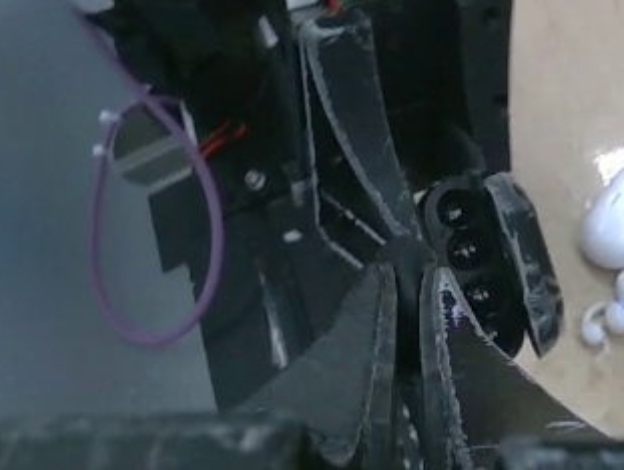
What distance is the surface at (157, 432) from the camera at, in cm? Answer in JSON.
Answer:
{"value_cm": 3.5}
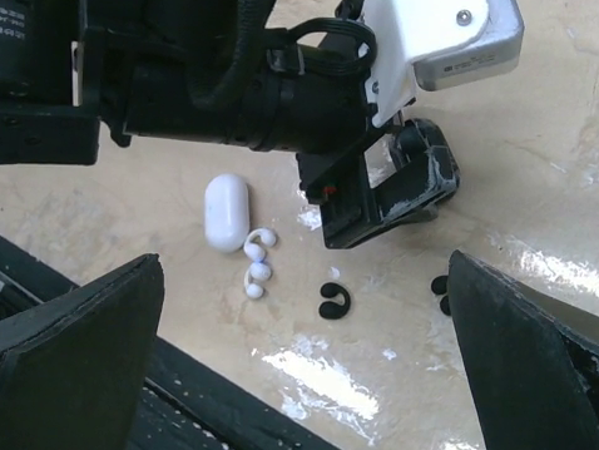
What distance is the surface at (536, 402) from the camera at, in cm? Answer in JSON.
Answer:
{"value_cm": 9.1}
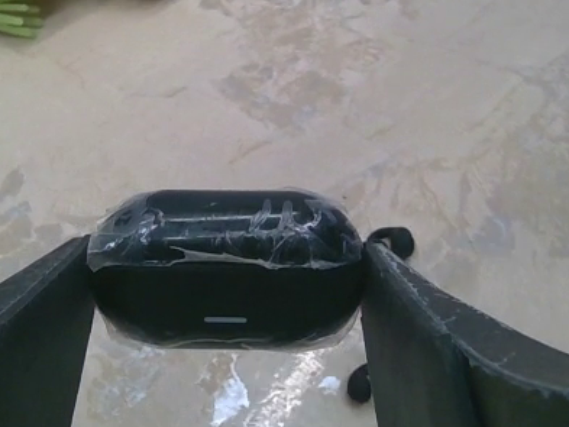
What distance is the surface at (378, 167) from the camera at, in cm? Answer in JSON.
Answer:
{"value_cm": 36.5}
